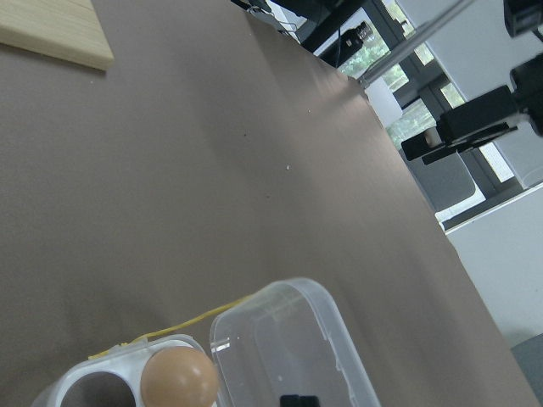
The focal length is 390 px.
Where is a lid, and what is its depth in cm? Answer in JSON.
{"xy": [283, 342], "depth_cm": 24.5}
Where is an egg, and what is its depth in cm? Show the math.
Location: (180, 377)
Endpoints: (141, 376), (217, 376)
Apparent span = 217 - 141 = 76 px
Actual span: about 4.2 cm
Distance from the camera = focal length * actual span / apparent span = 390 * 4.2 / 76 = 21.6 cm
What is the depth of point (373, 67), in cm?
125.4
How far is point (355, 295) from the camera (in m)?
0.535
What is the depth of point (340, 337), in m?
0.206
